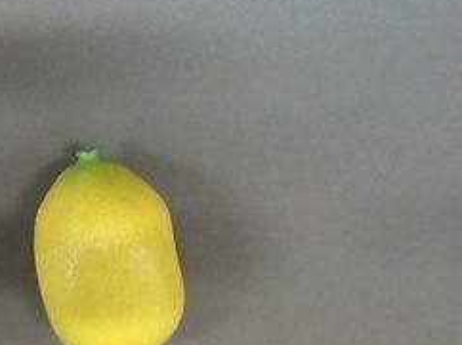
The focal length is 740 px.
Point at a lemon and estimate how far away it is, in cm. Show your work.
Location: (105, 262)
Edge pixels: (36, 272), (176, 243)
Apparent span = sqrt((176 - 36)**2 + (272 - 243)**2) = 143 px
Actual span ~ 5.8 cm
Depth = focal length * actual span / apparent span = 740 * 5.8 / 143 = 30.0 cm
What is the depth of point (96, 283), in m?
0.29
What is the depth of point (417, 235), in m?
0.34
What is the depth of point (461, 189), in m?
0.34
